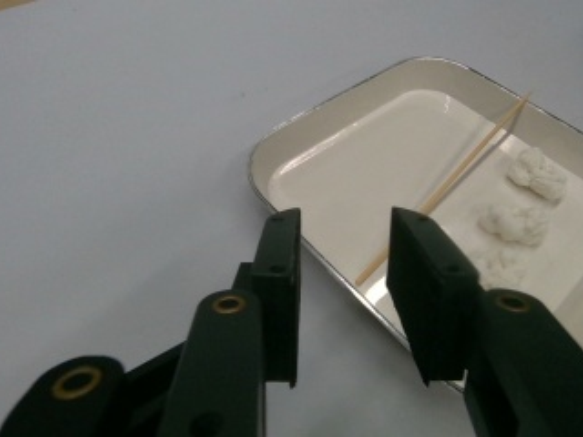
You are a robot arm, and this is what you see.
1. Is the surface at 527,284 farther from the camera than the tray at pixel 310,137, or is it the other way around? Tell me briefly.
Looks like the tray at pixel 310,137.
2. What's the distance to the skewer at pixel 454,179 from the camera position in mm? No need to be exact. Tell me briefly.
The camera is 196mm from the skewer at pixel 454,179.
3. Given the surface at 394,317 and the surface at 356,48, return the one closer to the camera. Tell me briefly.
The surface at 394,317.
